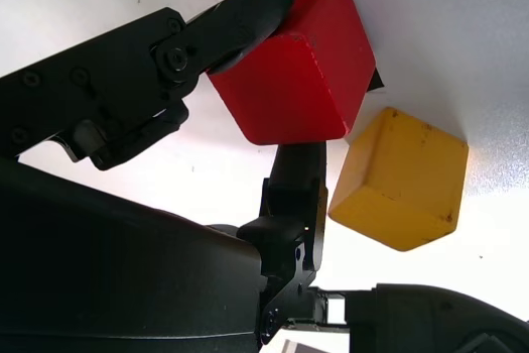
Query: the yellow block at (397, 194), width
Result: around 6.0 centimetres
Query: Say which is more distant from the camera: the red block at (296, 90) or the yellow block at (397, 194).
Result: the yellow block
Query: How far apart are the red block at (296, 90) and the yellow block at (397, 194) in real space, point to point?
Result: around 7.7 centimetres
